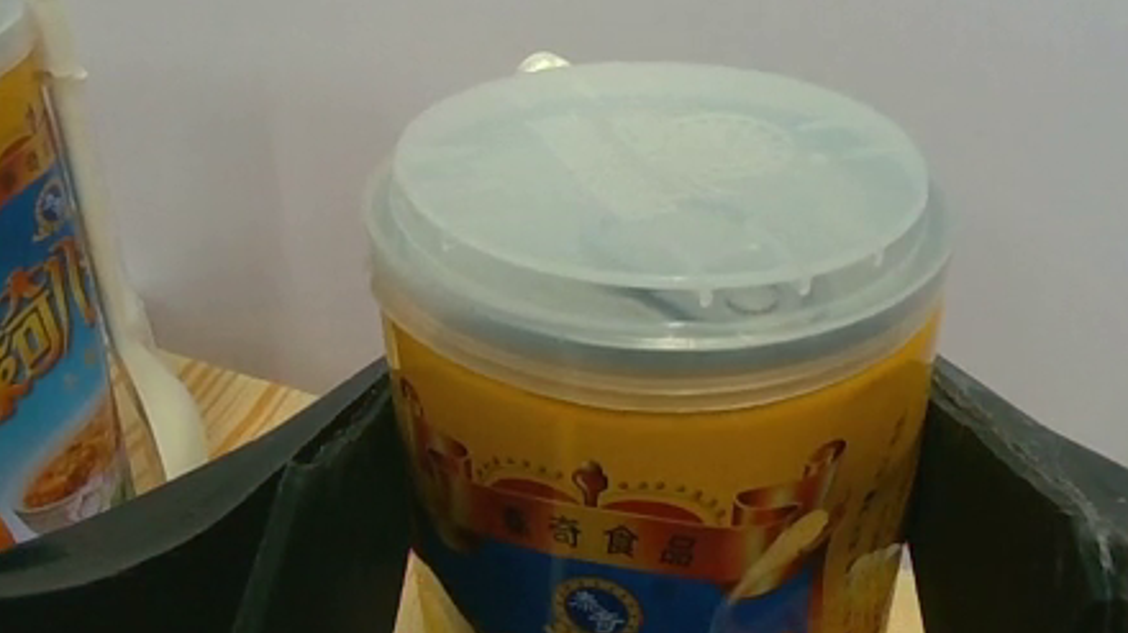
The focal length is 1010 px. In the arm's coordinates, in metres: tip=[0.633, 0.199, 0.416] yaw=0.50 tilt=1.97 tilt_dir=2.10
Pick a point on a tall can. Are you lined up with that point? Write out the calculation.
Tall can: pixel (662, 275)
Spot straight below the gripper: (663, 372)
Offset right in the picture ≈ -0.002 m
Offset up in the picture ≈ -0.045 m (measured in the arm's xy plane; from this camera angle, the point appears above the landing spot)
Picture right, in the arm's axes = (cos(yaw), sin(yaw)) = (cos(0.50), sin(0.50)) = (0.878, 0.479)
Picture up, in the arm's axes = (-sin(yaw), cos(yaw)) = (-0.479, 0.878)
Move = offset right × picture right + offset up × picture up = -0.002 × (0.878, 0.479) + (-0.045) × (-0.479, 0.878) = (0.020, -0.040) m
Target = tip + move = (0.633, 0.199) + (0.020, -0.040) = (0.653, 0.159) m
Length of the move = √(0.020² + (-0.040)²) = 0.045 m
Lined up (within 0.02 m)? 0.045 ≥ 0.02, so no
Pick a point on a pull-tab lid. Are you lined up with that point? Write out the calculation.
Pull-tab lid: pixel (583, 221)
Spot straight below the gripper: (663, 372)
Offset right in the picture ≈ -0.009 m
Offset up in the picture ≈ -0.036 m (measured in the arm's xy plane; from this camera angle, the point appears above the landing spot)
Picture right, in the arm's axes = (cos(yaw), sin(yaw)) = (cos(0.50), sin(0.50)) = (0.878, 0.479)
Picture up, in the arm's axes = (-sin(yaw), cos(yaw)) = (-0.479, 0.878)
Move = offset right × picture right + offset up × picture up = -0.009 × (0.878, 0.479) + (-0.036) × (-0.479, 0.878) = (0.009, -0.036) m
Target = tip + move = (0.633, 0.199) + (0.009, -0.036) = (0.642, 0.163) m
Length of the move = √(0.009² + (-0.036)²) = 0.037 m
Lined up (within 0.02 m)? 0.037 ≥ 0.02, so no
